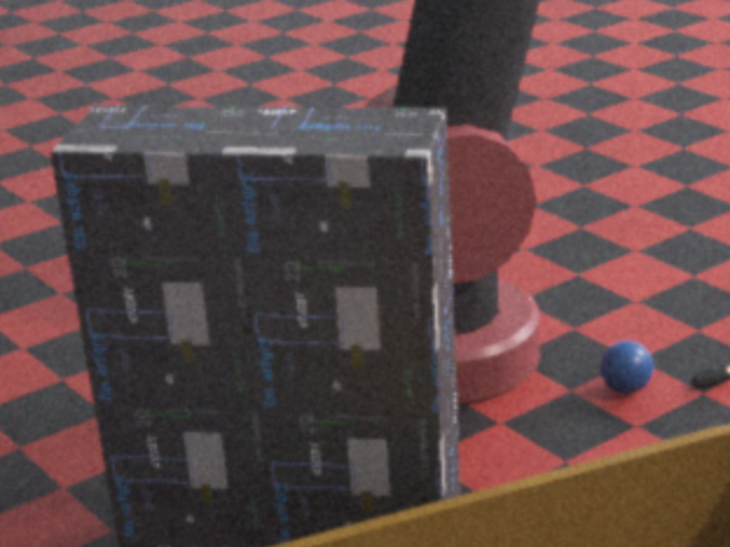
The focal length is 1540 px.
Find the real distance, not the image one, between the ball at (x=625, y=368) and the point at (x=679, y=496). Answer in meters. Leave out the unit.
0.158
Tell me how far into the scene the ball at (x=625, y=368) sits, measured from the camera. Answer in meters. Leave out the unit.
0.874
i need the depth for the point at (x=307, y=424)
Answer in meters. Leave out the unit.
0.709
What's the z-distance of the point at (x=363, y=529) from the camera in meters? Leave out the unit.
0.668
